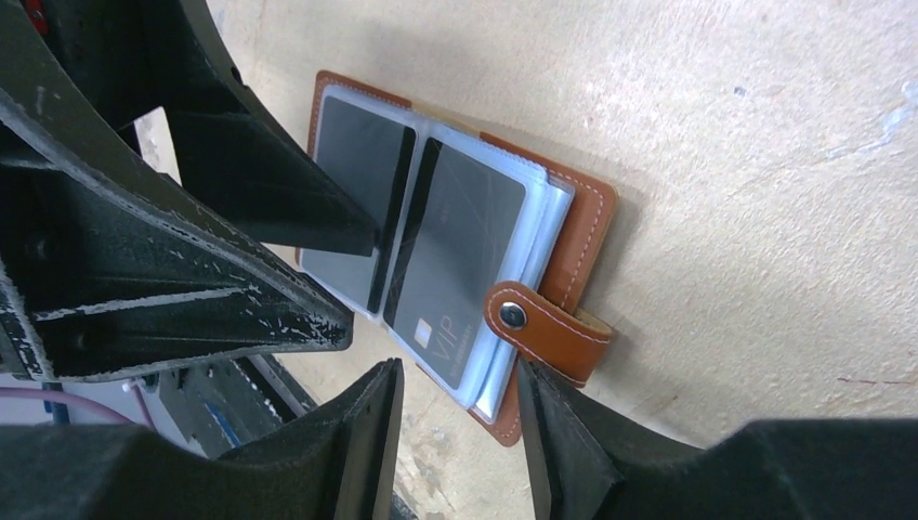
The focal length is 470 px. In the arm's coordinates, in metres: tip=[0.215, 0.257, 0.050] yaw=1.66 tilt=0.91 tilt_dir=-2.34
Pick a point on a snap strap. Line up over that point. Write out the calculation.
Snap strap: at (547, 330)
Where the gripper would land: (503, 332)
Gap right in the image ~ 0.021 m
Gap up in the image ~ 0.007 m
Image right, in the arm's axes = (cos(yaw), sin(yaw)) = (cos(1.66), sin(1.66)) = (-0.089, 0.996)
Image up, in the arm's axes = (-sin(yaw), cos(yaw)) = (-0.996, -0.089)
Move = gap right * image right + gap up * image up = 0.021 * (-0.089, 0.996) + 0.007 * (-0.996, -0.089) = (-0.009, 0.020) m
Target = tip + move = (0.215, 0.257) + (-0.009, 0.020) = (0.206, 0.277) m
Distance to move = sqrt((-0.009)**2 + 0.020**2) = 0.022 m
Already lined up (within 0.02 m)? 0.022 >= 0.02, so no
